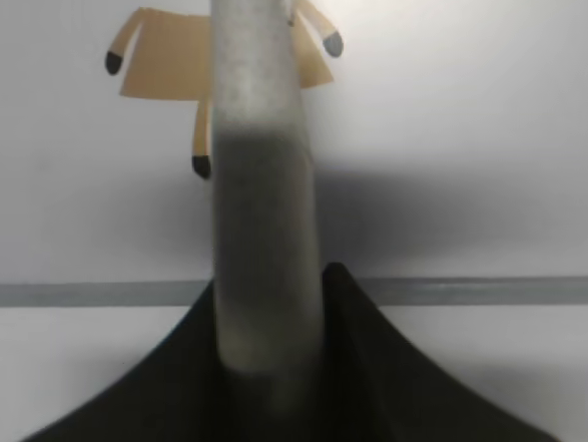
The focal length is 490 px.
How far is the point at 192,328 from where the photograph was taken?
0.09 m

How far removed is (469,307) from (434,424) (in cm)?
9.0

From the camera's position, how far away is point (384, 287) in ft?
0.47

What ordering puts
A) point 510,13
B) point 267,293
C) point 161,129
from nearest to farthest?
point 267,293
point 510,13
point 161,129

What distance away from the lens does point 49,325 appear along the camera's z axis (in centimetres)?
17.2

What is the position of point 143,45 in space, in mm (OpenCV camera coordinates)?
(-43, -50, 139)

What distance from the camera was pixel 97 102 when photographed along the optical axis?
0.475 feet

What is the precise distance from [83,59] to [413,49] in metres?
0.09

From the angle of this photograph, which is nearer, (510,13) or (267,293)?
(267,293)

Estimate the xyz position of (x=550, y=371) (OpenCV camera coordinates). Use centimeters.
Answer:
(7.4, 4.3, 14.7)

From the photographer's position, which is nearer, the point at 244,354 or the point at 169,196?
the point at 244,354

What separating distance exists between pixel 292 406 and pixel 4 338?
0.14 meters

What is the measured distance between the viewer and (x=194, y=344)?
8.8 centimetres

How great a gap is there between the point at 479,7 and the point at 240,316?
0.10 m

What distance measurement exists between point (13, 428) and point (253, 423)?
14.2cm

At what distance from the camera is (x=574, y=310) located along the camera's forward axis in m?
0.14

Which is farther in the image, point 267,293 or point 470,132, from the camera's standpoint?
point 470,132

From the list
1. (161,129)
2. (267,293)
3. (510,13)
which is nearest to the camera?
(267,293)

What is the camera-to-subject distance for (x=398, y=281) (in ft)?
0.47

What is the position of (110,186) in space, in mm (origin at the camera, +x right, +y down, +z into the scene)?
(-56, -10, 150)

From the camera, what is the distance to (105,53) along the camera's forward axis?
0.463ft

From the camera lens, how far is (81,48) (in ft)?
0.47

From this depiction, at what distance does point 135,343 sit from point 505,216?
0.12 meters
